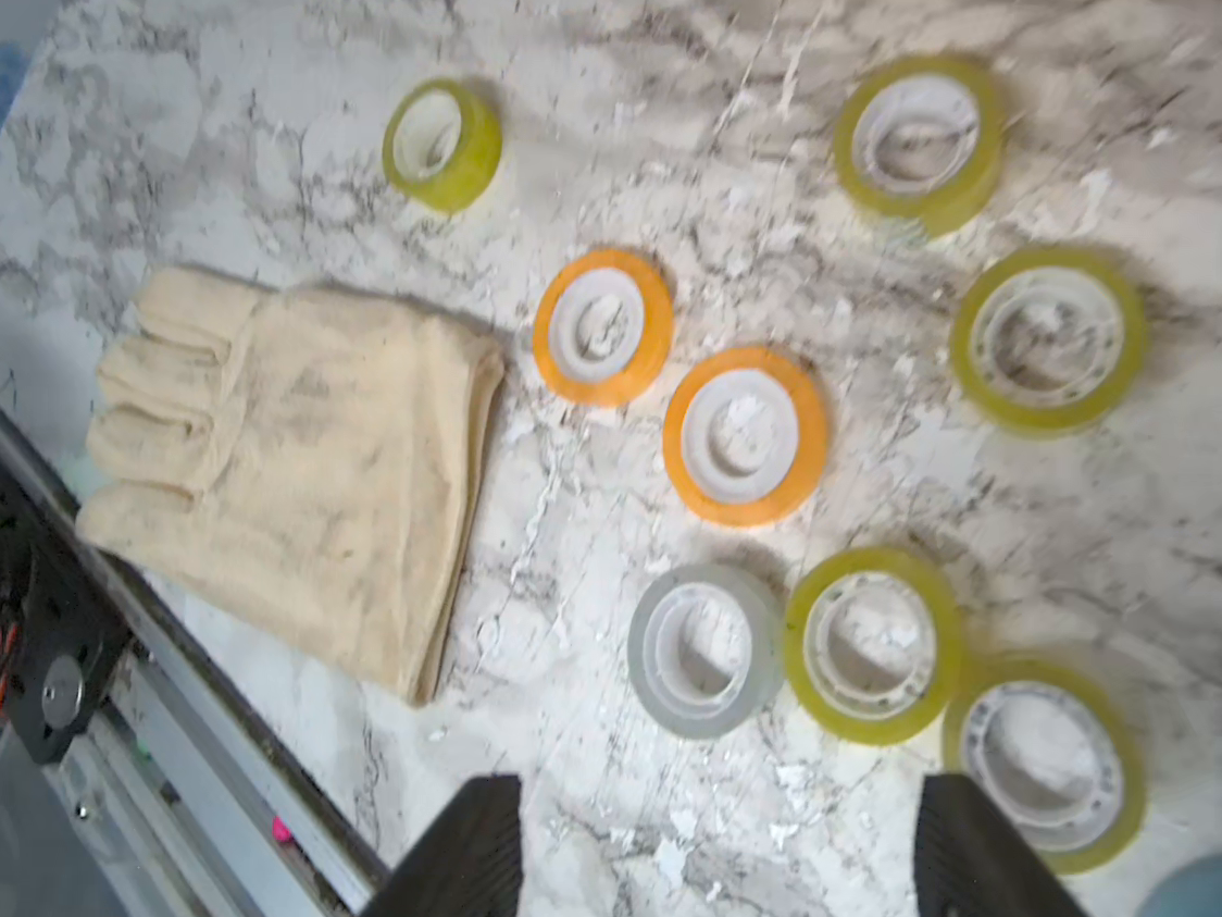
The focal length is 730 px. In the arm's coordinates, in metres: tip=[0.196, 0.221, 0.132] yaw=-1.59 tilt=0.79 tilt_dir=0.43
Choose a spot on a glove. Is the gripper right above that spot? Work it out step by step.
Glove: at (292, 460)
Going straight down, the gripper lands at: (864, 708)
Offset right in the image: about -0.240 m
Offset up in the image: about 0.077 m
Image right, in the arm's axes = (cos(yaw), sin(yaw)) = (cos(-1.59), sin(-1.59)) = (-0.019, -1.000)
Image up, in the arm's axes = (-sin(yaw), cos(yaw)) = (1.000, -0.019)
Move = offset right * image right + offset up * image up = -0.240 * (-0.019, -1.000) + 0.077 * (1.000, -0.019) = (0.082, 0.239) m
Goal = tip + move = (0.196, 0.221) + (0.082, 0.239) = (0.278, 0.460) m
Length of the move = sqrt(0.082^2 + 0.239^2) = 0.253 m
Lined up (within 0.02 m)? 0.253 >= 0.02, so no
